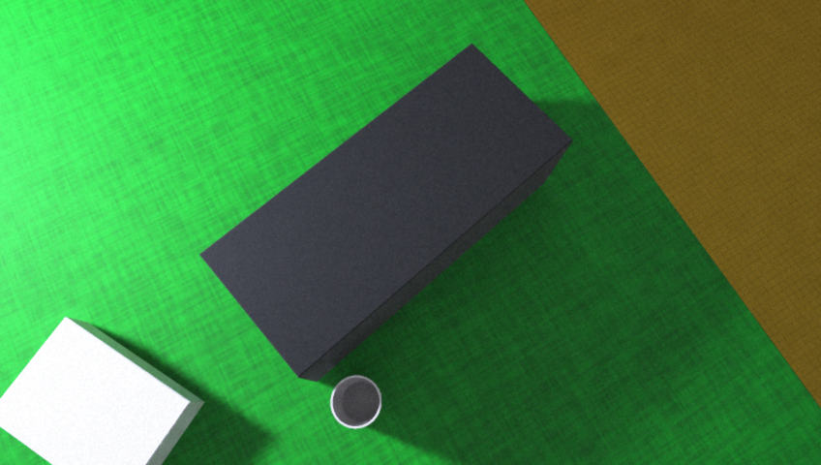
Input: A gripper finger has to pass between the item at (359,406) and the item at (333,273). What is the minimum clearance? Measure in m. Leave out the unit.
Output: 0.015
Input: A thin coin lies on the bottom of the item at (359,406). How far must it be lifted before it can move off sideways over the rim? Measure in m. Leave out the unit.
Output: 0.047
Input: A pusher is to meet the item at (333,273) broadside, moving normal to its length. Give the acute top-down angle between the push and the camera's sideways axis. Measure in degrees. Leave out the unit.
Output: 44
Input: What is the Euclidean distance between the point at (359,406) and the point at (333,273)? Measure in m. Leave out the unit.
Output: 0.106
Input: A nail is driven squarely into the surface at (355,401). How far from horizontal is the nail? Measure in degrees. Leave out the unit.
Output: 90
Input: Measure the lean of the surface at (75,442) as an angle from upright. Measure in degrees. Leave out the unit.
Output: 90
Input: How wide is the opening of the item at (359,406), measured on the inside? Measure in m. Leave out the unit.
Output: 0.028
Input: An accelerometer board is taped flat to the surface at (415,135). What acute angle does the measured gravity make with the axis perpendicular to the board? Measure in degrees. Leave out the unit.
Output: 0
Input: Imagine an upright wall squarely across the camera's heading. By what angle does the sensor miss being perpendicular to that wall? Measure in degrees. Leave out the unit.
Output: 16
